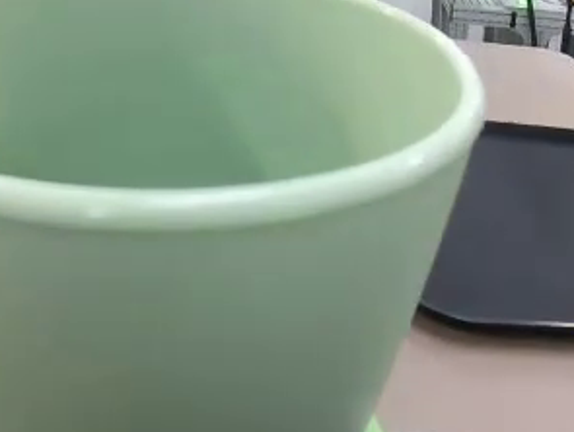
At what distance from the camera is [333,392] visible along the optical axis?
0.255 ft

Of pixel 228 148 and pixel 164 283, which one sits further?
pixel 228 148

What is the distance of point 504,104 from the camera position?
0.818 meters

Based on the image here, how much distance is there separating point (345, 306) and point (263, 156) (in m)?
0.056

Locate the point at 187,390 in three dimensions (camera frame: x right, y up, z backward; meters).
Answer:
(-0.009, -0.017, -0.066)

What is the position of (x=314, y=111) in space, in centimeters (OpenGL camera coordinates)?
(0.5, 1.6, -11.2)

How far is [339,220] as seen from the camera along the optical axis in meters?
0.061

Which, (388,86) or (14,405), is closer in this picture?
(14,405)

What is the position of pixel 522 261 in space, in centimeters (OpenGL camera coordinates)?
(16.9, -3.4, -48.8)

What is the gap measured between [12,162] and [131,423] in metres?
0.059

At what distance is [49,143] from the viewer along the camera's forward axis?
0.370ft

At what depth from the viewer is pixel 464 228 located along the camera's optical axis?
1.736 feet

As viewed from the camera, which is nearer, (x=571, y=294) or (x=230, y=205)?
(x=230, y=205)

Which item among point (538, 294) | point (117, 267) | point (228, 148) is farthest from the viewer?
point (538, 294)

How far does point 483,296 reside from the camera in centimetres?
44.8

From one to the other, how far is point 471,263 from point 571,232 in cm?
10.8

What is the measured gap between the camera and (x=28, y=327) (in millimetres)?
59

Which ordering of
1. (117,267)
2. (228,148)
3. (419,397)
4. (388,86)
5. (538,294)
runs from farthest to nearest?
(538,294), (419,397), (228,148), (388,86), (117,267)

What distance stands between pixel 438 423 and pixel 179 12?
28.9 centimetres

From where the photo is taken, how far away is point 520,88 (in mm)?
880

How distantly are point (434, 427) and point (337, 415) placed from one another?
0.284 meters

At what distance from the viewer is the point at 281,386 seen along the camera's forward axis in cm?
7.1

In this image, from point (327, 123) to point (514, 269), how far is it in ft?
1.316
